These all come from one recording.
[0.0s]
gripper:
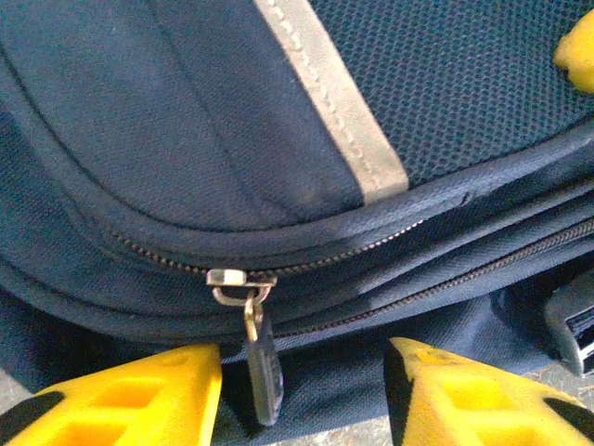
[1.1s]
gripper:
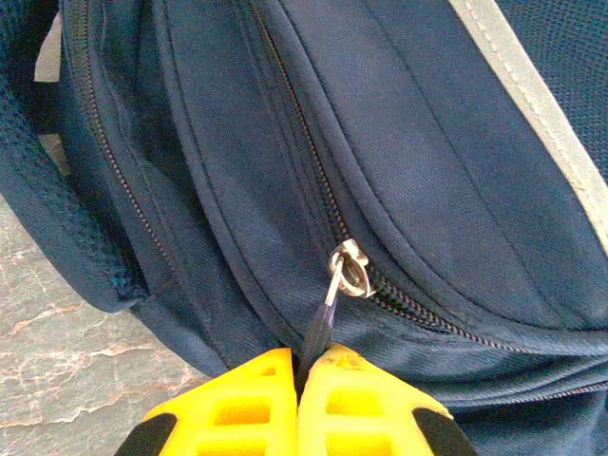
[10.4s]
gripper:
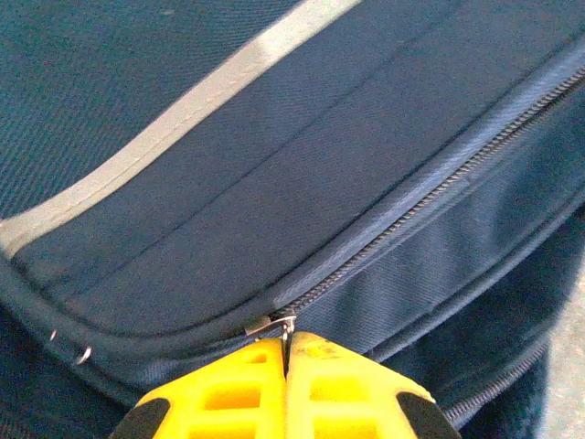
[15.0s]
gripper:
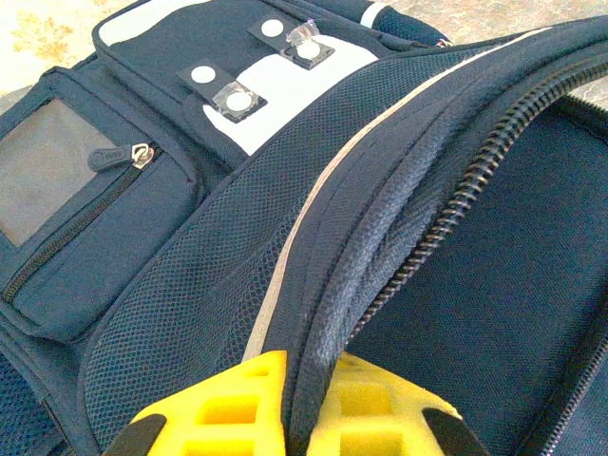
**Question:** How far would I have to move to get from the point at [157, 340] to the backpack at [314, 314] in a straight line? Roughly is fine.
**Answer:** Roughly 102 millimeters

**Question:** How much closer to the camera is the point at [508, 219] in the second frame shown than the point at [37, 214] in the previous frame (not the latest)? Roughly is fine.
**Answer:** 32 millimeters

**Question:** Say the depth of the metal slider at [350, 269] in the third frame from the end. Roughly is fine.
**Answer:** Roughly 87 millimeters

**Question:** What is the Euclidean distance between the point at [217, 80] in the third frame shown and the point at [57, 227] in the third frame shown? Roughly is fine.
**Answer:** Roughly 75 millimeters

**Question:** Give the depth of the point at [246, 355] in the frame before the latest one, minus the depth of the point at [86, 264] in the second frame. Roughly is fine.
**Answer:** -54 millimeters

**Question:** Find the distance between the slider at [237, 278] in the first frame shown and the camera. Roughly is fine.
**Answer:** Roughly 76 millimeters

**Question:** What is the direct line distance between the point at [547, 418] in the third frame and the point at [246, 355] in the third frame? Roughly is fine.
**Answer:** Roughly 240 millimeters

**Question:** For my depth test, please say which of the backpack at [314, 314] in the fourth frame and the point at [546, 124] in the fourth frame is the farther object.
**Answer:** The point at [546, 124] in the fourth frame

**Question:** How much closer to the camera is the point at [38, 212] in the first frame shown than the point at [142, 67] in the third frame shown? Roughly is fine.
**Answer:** 50 millimeters

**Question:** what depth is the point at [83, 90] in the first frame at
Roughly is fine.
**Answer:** Roughly 82 millimeters

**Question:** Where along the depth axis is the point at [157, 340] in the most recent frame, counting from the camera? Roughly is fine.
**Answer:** Roughly 148 millimeters

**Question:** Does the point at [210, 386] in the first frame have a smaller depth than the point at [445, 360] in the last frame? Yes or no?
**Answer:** Yes

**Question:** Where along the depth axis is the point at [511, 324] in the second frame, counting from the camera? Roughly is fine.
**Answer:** Roughly 81 millimeters

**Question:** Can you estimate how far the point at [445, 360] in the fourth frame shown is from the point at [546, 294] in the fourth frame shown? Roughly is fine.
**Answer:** Roughly 45 millimeters

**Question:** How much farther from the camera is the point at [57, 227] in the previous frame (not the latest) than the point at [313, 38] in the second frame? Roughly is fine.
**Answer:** 28 millimeters

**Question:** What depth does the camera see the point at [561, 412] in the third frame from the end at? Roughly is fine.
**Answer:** Roughly 139 millimeters

